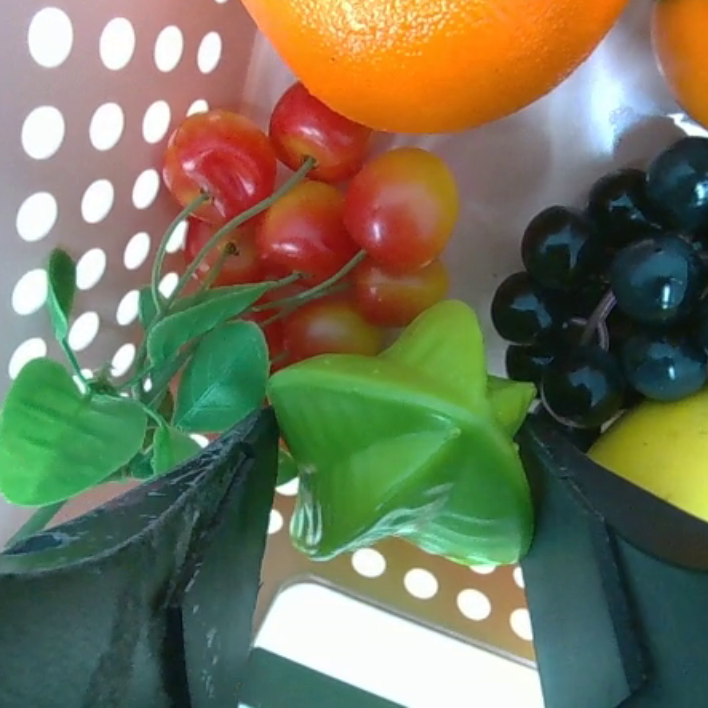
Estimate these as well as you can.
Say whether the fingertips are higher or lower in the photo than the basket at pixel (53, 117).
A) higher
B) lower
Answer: B
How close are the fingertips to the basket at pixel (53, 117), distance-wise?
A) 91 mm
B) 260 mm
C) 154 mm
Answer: A
